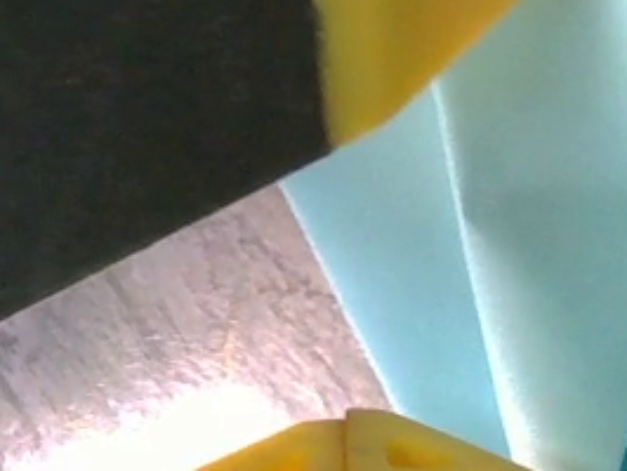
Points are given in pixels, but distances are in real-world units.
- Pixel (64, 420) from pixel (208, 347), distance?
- ~8.1cm
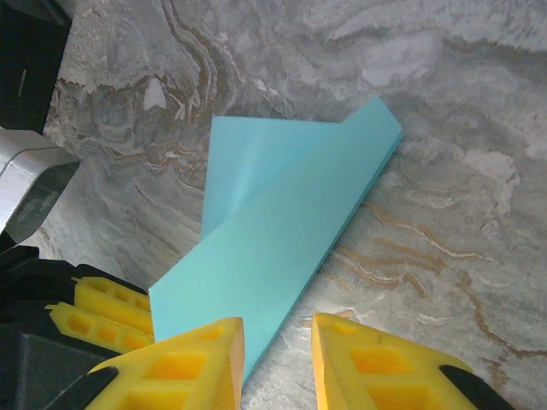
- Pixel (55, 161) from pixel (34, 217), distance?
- ~3.2cm
